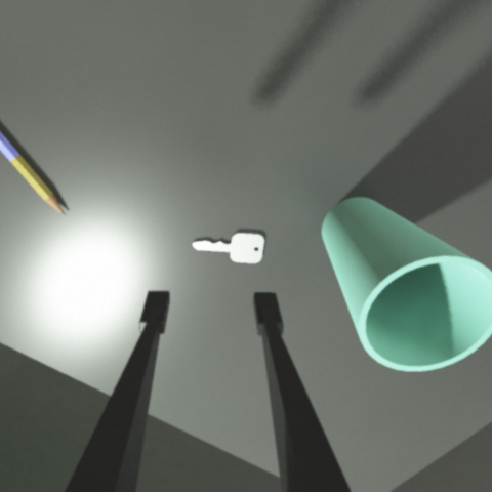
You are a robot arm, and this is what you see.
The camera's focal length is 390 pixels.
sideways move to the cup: right: 4.7 inches
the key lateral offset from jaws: right: 0.7 inches
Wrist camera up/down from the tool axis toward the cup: down
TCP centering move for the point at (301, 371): right: 3.1 inches, down: 5.6 inches
